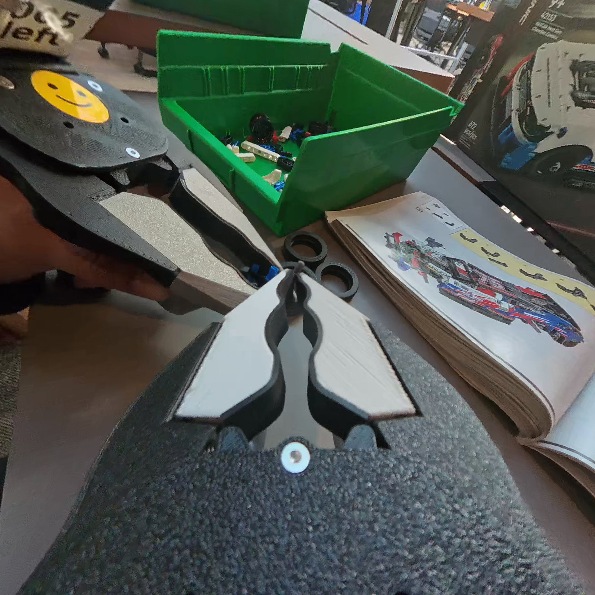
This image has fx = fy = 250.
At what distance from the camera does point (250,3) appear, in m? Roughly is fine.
Maybe 0.38 meters.
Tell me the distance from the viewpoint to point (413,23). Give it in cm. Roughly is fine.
That's 362 centimeters.
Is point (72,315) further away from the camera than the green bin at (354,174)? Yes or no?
No.
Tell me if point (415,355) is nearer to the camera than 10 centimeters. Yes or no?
Yes.
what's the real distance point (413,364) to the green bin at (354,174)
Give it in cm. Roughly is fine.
I get 23 centimeters.
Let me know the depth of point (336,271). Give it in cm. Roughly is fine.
24 centimeters, roughly.
